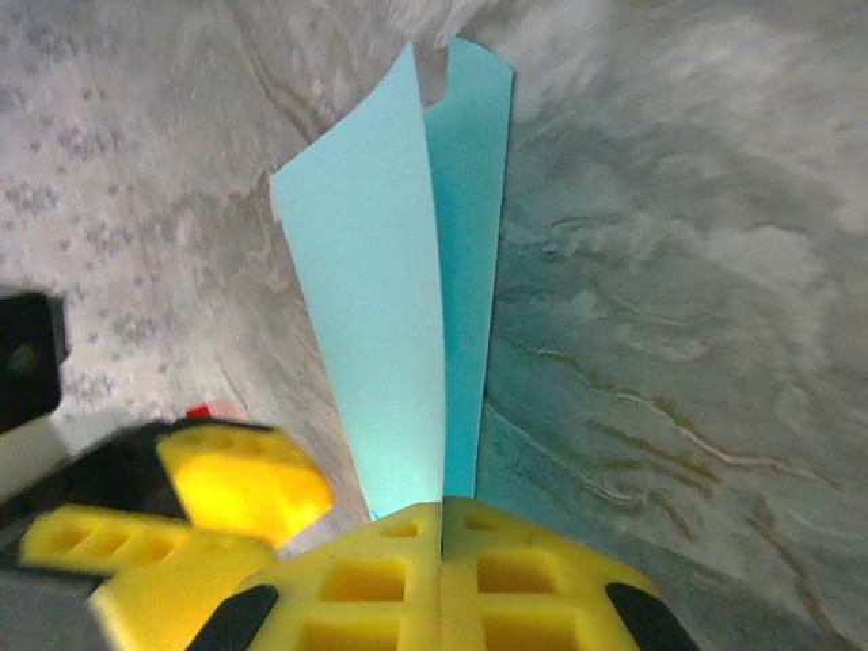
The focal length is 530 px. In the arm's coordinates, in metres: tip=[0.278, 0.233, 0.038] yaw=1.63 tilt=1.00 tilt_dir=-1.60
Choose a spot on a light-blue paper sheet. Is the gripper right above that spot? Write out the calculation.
Light-blue paper sheet: at (387, 206)
Going straight down, the gripper lands at: (539, 479)
Offset right in the image ≈ -0.049 m
Offset up in the image ≈ 0.049 m
Image right, in the arm's axes = (cos(yaw), sin(yaw)) = (cos(1.63), sin(1.63)) = (-0.059, 0.998)
Image up, in the arm's axes = (-sin(yaw), cos(yaw)) = (-0.998, -0.059)
Move = offset right × image right + offset up × image up = -0.049 × (-0.059, 0.998) + 0.049 × (-0.998, -0.059) = (-0.046, -0.052) m
Goal = tip + move = (0.278, 0.233) + (-0.046, -0.052) = (0.232, 0.181) m
Length of the move = √((-0.046)² + (-0.052)²) = 0.069 m
Lined up (within 0.02 m)? 0.069 ≥ 0.02, so no
